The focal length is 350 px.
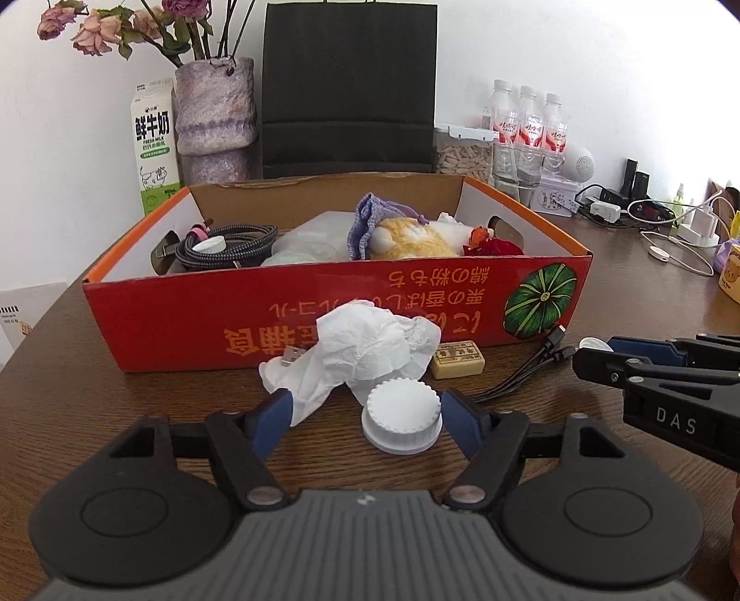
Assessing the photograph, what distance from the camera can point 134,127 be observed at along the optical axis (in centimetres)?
39.6

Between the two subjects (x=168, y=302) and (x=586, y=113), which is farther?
(x=586, y=113)

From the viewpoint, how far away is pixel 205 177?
1.518 feet

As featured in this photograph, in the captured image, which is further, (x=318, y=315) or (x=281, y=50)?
(x=281, y=50)

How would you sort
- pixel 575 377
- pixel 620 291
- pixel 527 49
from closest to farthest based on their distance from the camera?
pixel 575 377 < pixel 620 291 < pixel 527 49

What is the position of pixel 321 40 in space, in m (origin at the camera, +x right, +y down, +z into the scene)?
(-0.066, -0.386, 0.381)

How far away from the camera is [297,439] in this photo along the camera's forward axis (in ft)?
0.535

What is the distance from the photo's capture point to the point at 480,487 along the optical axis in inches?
2.42

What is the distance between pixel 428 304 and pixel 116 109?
0.687 metres

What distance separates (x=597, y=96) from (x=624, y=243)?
38.1cm

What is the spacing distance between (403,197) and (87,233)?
68.6 cm

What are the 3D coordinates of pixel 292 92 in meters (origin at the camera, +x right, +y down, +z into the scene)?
(-0.106, -0.310, 0.415)

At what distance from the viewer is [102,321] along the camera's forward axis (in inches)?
6.41

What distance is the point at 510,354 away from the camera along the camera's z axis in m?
0.220

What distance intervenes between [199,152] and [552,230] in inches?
18.32

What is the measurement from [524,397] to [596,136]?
0.731 meters

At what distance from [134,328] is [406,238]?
18.9cm

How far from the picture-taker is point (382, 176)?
1.201ft

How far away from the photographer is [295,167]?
472 mm

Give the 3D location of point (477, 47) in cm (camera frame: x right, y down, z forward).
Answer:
(20.2, -48.2, 47.8)

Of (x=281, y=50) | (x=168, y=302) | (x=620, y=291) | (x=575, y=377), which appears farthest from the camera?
(x=281, y=50)

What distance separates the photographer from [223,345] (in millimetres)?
187

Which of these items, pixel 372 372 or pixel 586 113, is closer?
pixel 372 372
